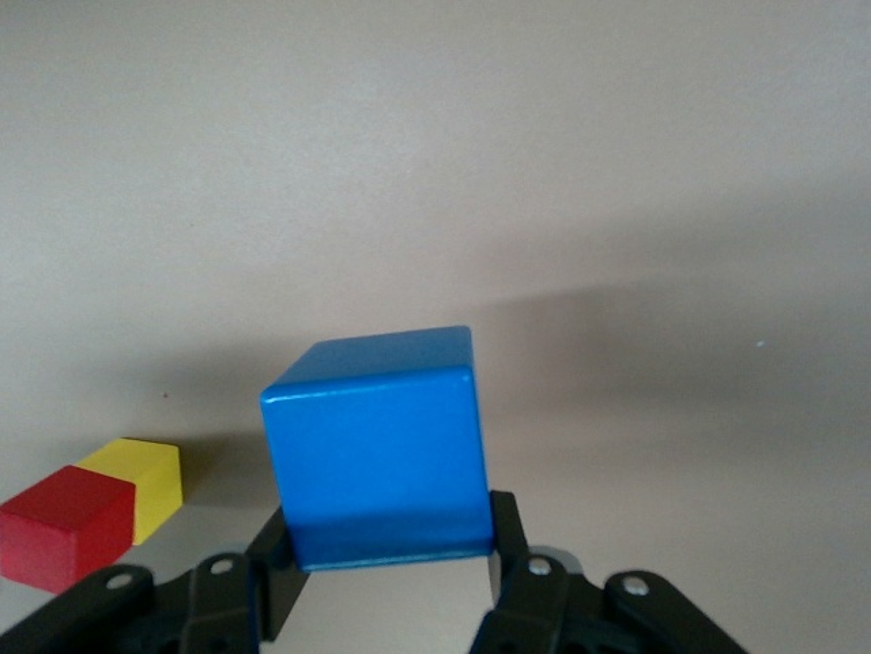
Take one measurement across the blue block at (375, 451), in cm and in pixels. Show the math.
Actual span: about 5.1 cm
Endpoints: (273, 463), (481, 439)
Apparent span = sqrt((481 - 273)^2 + (463 - 439)^2) = 209 px
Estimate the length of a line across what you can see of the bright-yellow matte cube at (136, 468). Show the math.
Actual span: about 6.5 cm
Endpoints: (116, 441), (171, 515)
Apparent span = sqrt((171 - 116)^2 + (515 - 441)^2) = 92 px
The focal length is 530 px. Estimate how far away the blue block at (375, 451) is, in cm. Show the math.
Distance from the camera = focal length * actual span / apparent span = 530 * 5.1 / 209 = 12.9 cm
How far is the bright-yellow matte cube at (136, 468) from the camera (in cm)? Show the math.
Distance from the camera = focal length * actual span / apparent span = 530 * 6.5 / 92 = 37.4 cm
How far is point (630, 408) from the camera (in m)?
0.317
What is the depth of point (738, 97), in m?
0.266
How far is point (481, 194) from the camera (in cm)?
29.8
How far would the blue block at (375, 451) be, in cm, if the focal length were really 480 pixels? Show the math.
Distance from the camera = focal length * actual span / apparent span = 480 * 5.1 / 209 = 11.7 cm
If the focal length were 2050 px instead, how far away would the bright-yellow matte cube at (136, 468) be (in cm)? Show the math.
Distance from the camera = focal length * actual span / apparent span = 2050 * 6.5 / 92 = 144.8 cm
